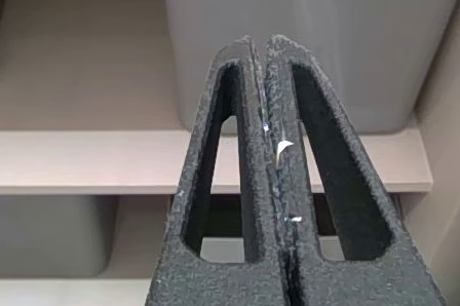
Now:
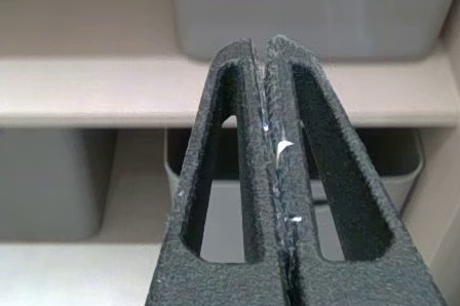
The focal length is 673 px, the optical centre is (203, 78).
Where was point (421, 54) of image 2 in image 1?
[396, 128]
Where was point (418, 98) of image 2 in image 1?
[393, 168]
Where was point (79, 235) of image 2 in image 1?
[88, 273]
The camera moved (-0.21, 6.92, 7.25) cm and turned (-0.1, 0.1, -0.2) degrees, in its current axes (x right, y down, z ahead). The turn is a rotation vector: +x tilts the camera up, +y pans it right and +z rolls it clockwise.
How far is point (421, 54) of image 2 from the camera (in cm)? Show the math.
Same point in image 1: (396, 128)
Lens distortion: small
Corrected for the turn = (396, 128) rotated by (0.1, -0.1, 0.2) degrees = (395, 127)
Shift in y = 127 - 54 = 73 px
Pixels from centre = 127 - 78 = 49 px
Depth = (focal length * move down - pixels from centre * move ahead) / shift = (673 * 6.92 - 49 * 7.25) / 73 = (4657.16 - 355.25) / 73 = 4301.91 / 73 = 58.9 cm
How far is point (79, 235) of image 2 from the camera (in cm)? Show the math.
Same point in image 1: (88, 273)
Lens distortion: small
Corrected for the turn = (88, 273) rotated by (0.1, -0.1, 0.2) degrees = (86, 271)
Shift in y = 271 - 235 = 36 px
Pixels from centre = 271 - 78 = 193 px
Depth = (focal length * move down - pixels from centre * move ahead) / shift = (673 * 6.92 - 193 * 7.25) / 36 = (4657.16 - 1399.25) / 36 = 3257.91 / 36 = 90.5 cm
